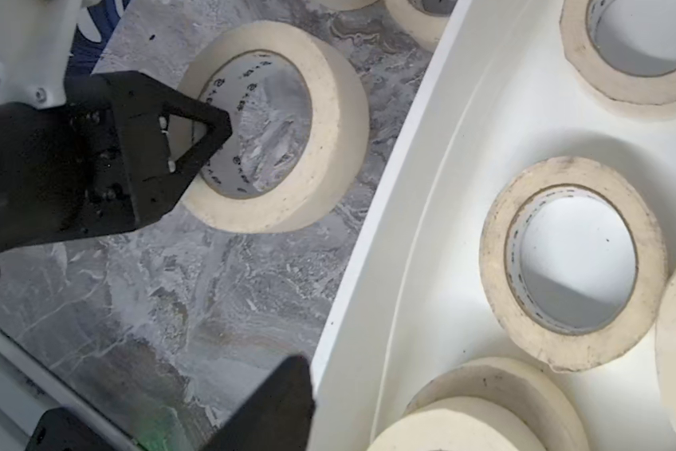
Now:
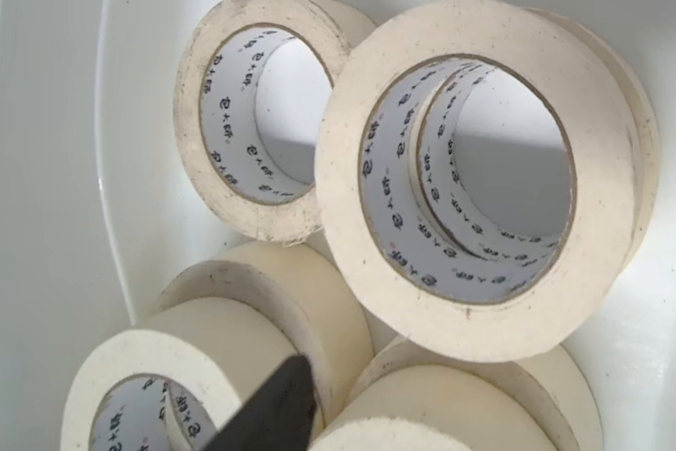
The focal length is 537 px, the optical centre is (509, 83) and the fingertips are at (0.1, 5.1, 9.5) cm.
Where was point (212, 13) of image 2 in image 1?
[536, 164]
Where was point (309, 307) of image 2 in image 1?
[573, 435]
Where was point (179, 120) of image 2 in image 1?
[486, 239]
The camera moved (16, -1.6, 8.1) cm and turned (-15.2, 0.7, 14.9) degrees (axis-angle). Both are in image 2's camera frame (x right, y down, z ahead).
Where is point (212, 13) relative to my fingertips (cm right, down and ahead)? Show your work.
In image 1: (536, 164)
Lens distortion: small
Without the rotation = (536, 164) rotated by (15.2, -0.7, -14.9) degrees = (531, 13)
Parallax in x = 531 - 212 = 319 px
Pixels from centre = 531 - 509 = 22 px
Depth = (focal length · move right - pixels from centre · move ahead) / parallax = (537 · 16 - 22 · 8.1) / 319 = (8592 - 178.2) / 319 = 8413.8 / 319 = 26.4 cm
Right of the camera ≈ -14.6 cm
Down from the camera ≈ -3.2 cm
Offset = (right, down, depth) - fingertips = (-14.6, -3.2, 26.4) - (0.1, 5.1, 9.5) = (-14.7, -8.3, 16.9) cm
Between the fingers? no
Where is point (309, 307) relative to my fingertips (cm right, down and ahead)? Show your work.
In image 1: (573, 435)
Lens distortion: small
Without the rotation = (573, 435) rotated by (15.2, -0.7, -14.9) degrees = (620, 236)
Parallax in x = 620 - 309 = 311 px
Pixels from centre = 620 - 509 = 111 px
Depth = (focal length · move right - pixels from centre · move ahead) / parallax = (537 · 16 - 111 · 8.1) / 311 = (8592 - 899.1) / 311 = 7692.9 / 311 = 24.7 cm
Right of the camera ≈ -9.2 cm
Down from the camera ≈ 9.6 cm
Offset = (right, down, depth) - fingertips = (-9.2, 9.6, 24.7) - (0.1, 5.1, 9.5) = (-9.3, 4.5, 15.2) cm
Between the fingers? no
